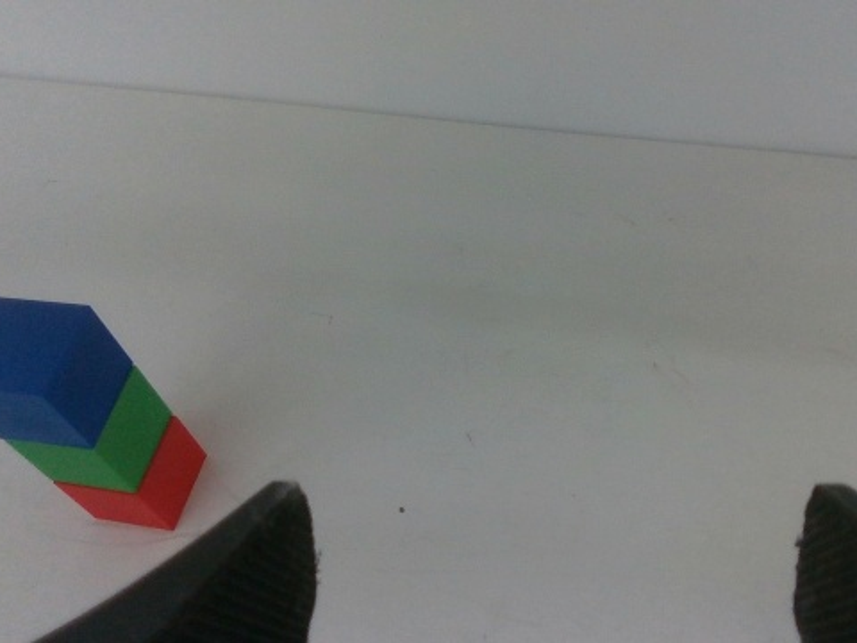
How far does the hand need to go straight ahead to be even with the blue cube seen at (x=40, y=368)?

229 mm

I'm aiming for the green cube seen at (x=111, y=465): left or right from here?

left

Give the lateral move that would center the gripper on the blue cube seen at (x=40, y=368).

left 218 mm

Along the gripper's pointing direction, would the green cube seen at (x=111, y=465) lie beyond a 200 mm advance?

yes

